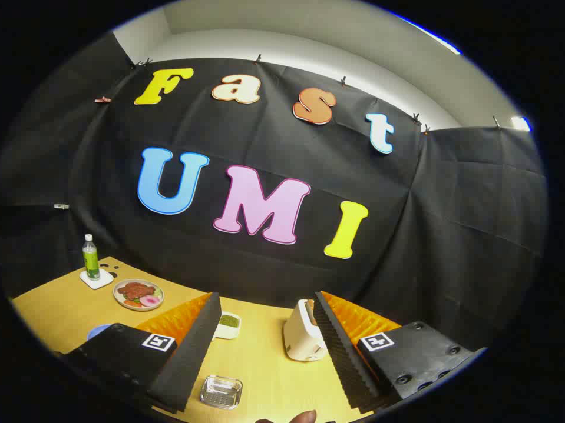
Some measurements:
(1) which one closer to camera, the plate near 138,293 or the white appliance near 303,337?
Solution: Pretty sure it's the white appliance.
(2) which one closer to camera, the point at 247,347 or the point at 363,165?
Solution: Pretty sure it's the point at 247,347.
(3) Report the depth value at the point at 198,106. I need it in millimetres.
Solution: Approximately 736mm.
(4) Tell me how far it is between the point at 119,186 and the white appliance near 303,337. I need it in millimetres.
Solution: roughly 1035mm
